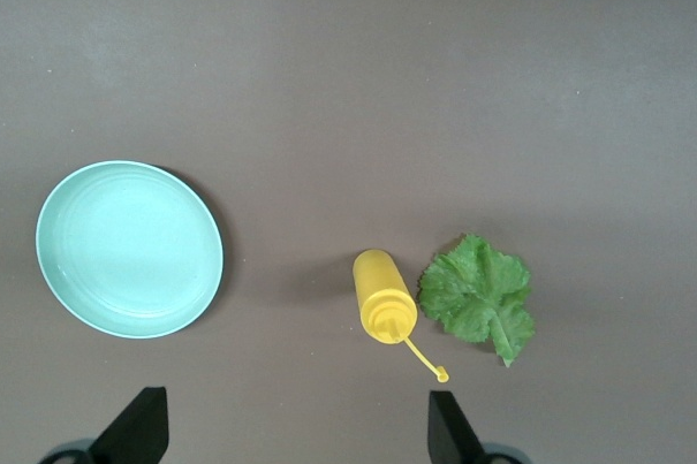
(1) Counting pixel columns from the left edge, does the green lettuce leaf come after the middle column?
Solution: yes
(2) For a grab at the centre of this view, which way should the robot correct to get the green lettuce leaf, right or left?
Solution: right
